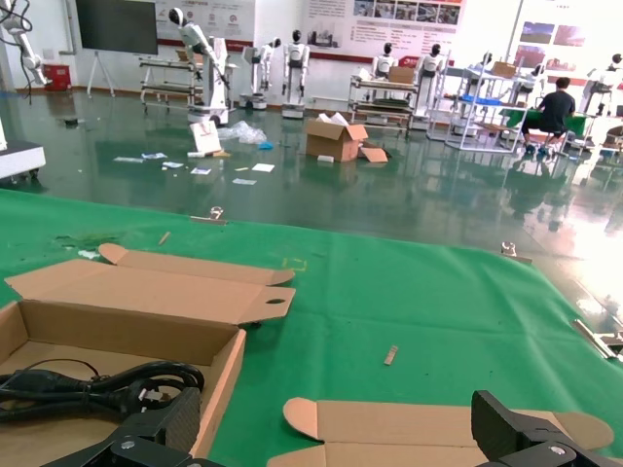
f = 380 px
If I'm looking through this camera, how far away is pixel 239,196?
3.10 m.
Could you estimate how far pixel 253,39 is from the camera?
5.53 m.
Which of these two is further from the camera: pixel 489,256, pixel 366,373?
Pixel 489,256.
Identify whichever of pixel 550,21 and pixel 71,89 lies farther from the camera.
Pixel 71,89.
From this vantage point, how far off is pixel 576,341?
0.49 m.
